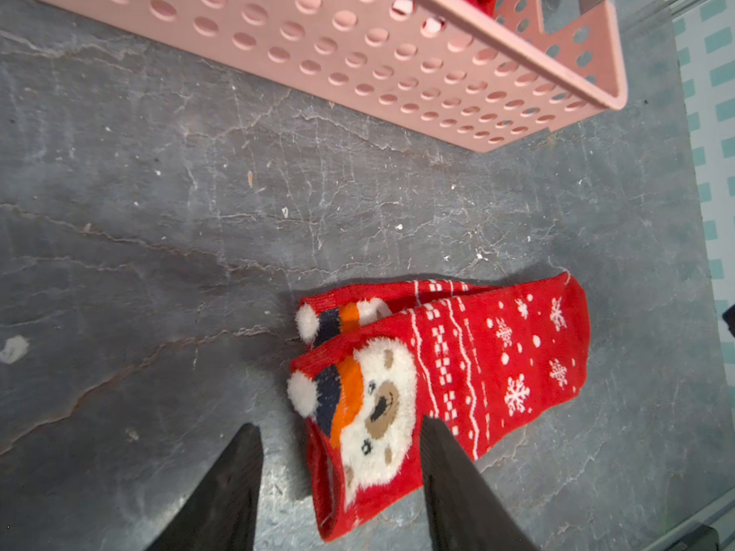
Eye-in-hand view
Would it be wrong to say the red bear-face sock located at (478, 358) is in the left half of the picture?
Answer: yes
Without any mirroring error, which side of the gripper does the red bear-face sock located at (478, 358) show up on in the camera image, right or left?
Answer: right
